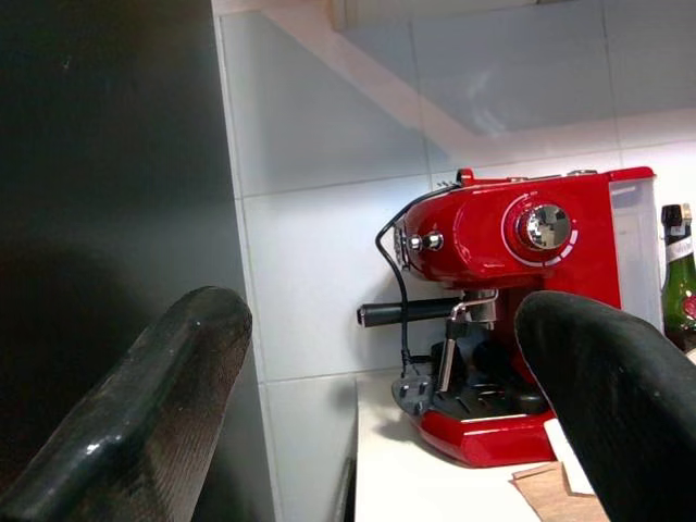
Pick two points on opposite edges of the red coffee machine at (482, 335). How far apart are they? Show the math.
Physical size ≈ 28.2 cm
Endpoints: (452, 455), (522, 177)
Size in pixels = √((522 - 452)² + (455 - 177)²) = 287 px
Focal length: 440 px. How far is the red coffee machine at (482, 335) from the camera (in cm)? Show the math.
Distance from the camera = focal length × physical size / size in pixels = 440 × 28.2 / 287 = 43.2 cm
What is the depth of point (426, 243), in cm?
44.2
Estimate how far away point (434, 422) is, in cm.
45.2
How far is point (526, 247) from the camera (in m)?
0.417
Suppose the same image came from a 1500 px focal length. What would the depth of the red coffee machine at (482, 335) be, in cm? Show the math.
Distance from the camera = focal length × physical size / size in pixels = 1500 × 28.2 / 287 = 147.4 cm
